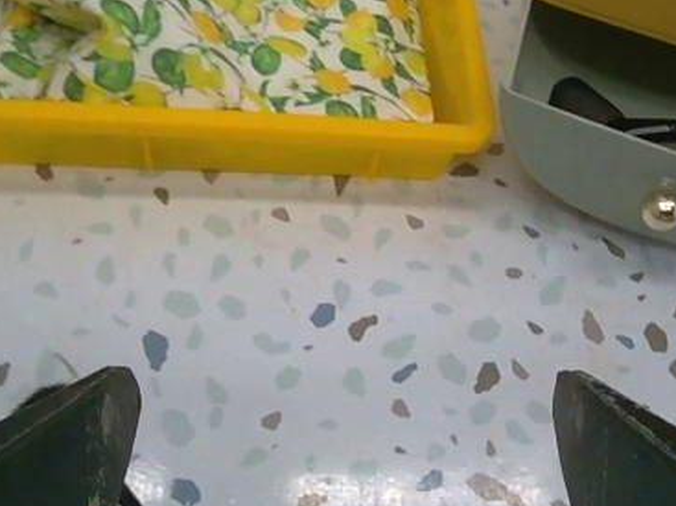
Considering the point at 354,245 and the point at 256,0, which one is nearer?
the point at 354,245

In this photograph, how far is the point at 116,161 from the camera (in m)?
0.408

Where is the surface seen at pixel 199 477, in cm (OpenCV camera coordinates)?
(-6.6, 10.8, 34.7)

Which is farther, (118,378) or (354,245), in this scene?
(354,245)

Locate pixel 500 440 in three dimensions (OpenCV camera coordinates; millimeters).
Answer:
(86, 99, 373)

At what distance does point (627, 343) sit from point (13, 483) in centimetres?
37.6

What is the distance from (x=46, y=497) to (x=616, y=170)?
341mm

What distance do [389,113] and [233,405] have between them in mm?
189

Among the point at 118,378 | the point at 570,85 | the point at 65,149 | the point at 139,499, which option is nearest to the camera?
the point at 118,378

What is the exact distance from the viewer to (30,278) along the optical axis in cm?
38.1

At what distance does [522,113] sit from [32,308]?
0.269 metres

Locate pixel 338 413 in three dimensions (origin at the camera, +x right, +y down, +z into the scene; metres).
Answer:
(0.000, 0.082, 0.369)

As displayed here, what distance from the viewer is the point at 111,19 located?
373mm

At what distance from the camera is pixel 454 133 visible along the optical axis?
15.10 inches

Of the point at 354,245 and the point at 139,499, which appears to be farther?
the point at 354,245

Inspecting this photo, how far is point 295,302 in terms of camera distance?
39.4cm

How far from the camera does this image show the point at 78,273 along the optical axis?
0.386m

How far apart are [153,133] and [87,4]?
0.245 ft

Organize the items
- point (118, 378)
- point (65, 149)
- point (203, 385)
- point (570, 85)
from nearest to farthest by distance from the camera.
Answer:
point (118, 378) → point (203, 385) → point (65, 149) → point (570, 85)

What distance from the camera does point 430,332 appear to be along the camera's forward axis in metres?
0.397

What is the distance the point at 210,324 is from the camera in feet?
1.255

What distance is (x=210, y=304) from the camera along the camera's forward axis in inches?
15.25

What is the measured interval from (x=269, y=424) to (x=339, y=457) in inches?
1.53
